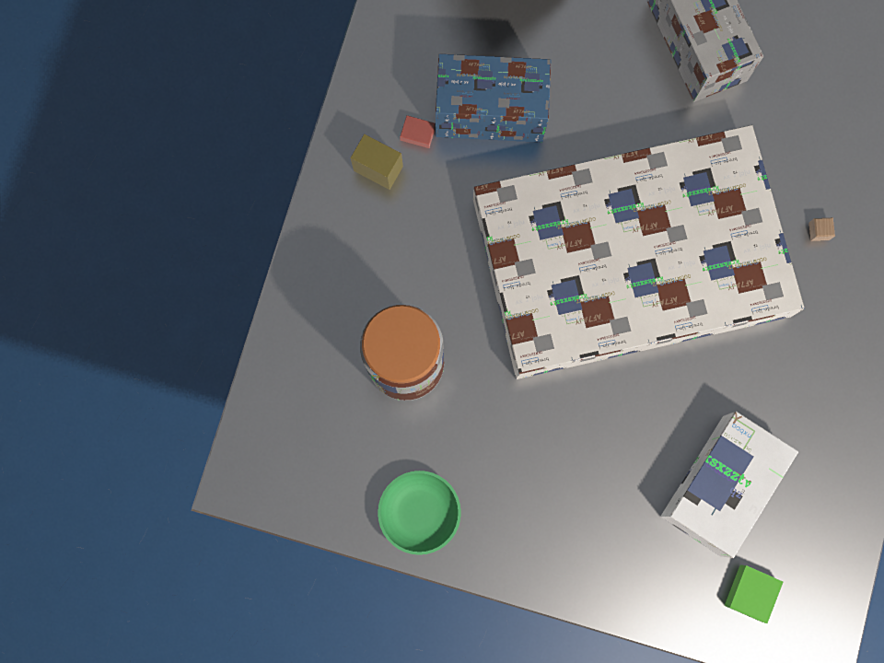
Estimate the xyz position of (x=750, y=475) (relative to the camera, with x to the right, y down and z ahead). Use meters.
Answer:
(0.321, 0.150, 1.206)

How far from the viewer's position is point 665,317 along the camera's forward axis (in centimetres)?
124.1

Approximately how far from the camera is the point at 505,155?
132.6 centimetres

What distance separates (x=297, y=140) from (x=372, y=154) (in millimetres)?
744

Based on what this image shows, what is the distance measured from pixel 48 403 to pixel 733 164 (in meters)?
1.203

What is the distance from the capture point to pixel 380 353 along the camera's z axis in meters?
1.139

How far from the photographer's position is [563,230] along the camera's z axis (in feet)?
4.124

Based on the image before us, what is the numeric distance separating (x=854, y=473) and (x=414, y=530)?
482 millimetres

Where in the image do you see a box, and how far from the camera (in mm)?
(493, 98), 1254 mm

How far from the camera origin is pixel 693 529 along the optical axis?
119.8 cm

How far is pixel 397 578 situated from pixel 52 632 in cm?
55.6

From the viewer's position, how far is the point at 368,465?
49.98 inches

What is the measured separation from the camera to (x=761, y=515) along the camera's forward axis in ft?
4.129

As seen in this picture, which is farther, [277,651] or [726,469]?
[277,651]

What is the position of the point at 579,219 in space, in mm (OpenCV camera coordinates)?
(149, -121, 1259)

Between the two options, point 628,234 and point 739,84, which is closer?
point 628,234

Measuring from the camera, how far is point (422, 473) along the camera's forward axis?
124.4cm

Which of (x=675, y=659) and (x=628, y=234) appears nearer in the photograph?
(x=628, y=234)
